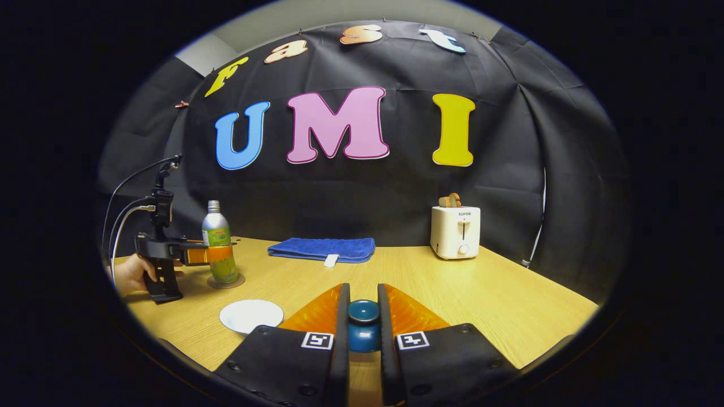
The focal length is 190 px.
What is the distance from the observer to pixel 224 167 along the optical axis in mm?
673

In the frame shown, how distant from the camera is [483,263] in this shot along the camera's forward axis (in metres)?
0.406

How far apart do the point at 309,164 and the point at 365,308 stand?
64.2 centimetres

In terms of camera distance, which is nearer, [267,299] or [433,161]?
[267,299]

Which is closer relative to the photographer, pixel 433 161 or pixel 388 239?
pixel 433 161

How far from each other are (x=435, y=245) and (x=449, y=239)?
0.088 metres

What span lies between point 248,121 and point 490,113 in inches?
40.59

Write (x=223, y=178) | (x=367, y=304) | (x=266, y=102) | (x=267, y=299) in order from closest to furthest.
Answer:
1. (x=367, y=304)
2. (x=267, y=299)
3. (x=266, y=102)
4. (x=223, y=178)

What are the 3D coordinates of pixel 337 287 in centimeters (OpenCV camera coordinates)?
(-2.0, 7.2, 13.3)

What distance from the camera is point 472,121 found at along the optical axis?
51.0cm

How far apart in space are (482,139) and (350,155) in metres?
0.502

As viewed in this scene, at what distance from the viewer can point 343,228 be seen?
0.702 metres

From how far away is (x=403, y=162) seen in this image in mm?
609

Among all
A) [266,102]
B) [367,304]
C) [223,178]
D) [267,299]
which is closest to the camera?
[367,304]

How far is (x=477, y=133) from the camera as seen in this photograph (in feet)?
1.703

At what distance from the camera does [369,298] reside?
0.303m

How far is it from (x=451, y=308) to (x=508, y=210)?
0.536 metres

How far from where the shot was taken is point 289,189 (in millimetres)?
684

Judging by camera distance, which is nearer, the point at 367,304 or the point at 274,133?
the point at 367,304

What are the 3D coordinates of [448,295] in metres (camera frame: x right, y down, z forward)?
(0.164, 0.188, 0.282)

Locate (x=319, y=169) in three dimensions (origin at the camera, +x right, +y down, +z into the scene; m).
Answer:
(-0.160, -0.164, 0.652)

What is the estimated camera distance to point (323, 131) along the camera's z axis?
2.000 ft

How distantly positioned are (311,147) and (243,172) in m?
0.358
